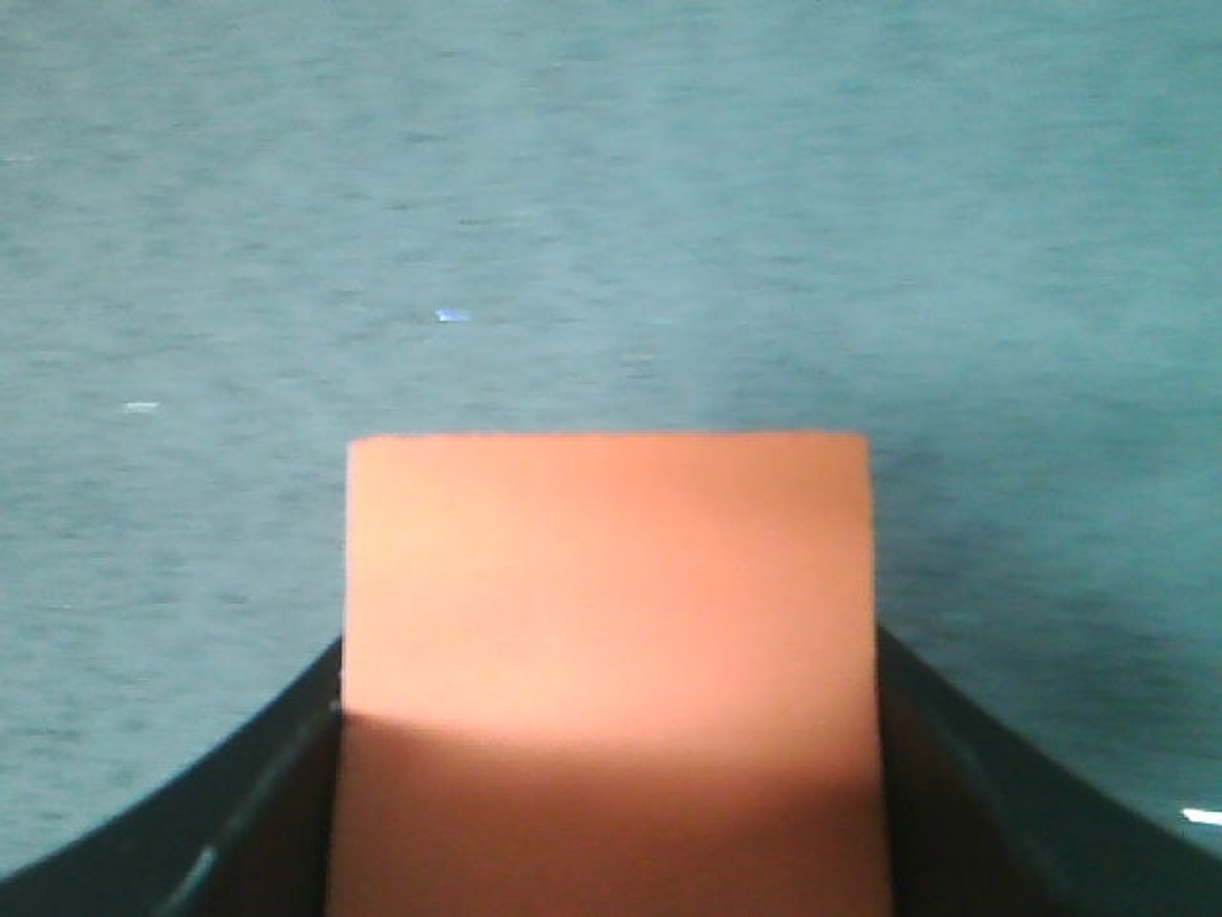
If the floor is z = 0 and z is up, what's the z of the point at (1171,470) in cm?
0.0 cm

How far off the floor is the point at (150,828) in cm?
16.7 cm

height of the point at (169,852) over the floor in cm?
16.9 cm

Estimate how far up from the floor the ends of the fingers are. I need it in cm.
11.7 cm

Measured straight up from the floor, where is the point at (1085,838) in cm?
16.3 cm

